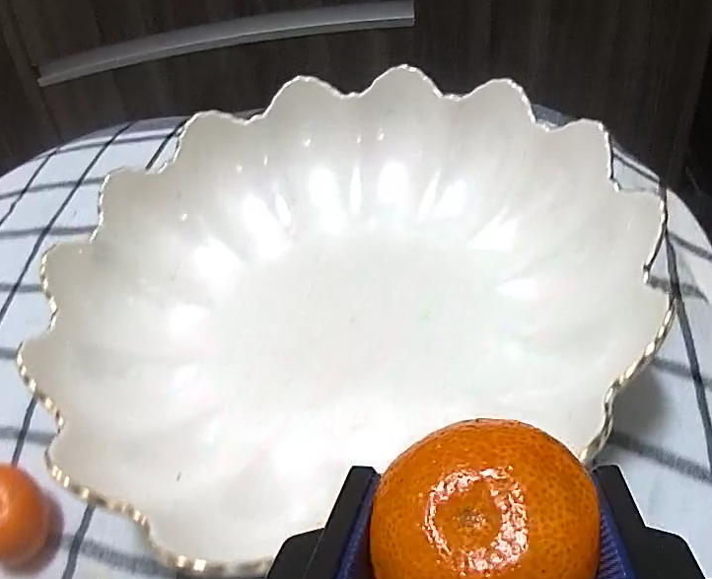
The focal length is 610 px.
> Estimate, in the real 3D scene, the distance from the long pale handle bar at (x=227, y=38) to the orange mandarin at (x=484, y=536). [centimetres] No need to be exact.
Straight line: 82 centimeters.
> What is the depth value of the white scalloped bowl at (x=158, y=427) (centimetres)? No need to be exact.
The camera is 26 centimeters from the white scalloped bowl at (x=158, y=427).
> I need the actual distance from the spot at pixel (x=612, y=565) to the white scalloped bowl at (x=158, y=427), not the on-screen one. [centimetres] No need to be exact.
They're about 23 centimeters apart.
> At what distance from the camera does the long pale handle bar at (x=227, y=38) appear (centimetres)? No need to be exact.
I'd estimate 78 centimeters.
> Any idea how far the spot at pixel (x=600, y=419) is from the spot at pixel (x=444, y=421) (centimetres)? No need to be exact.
9 centimeters
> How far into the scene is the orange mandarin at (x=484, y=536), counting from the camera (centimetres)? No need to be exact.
About 9 centimeters from the camera.
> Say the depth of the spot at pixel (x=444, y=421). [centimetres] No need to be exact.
25 centimeters, roughly.
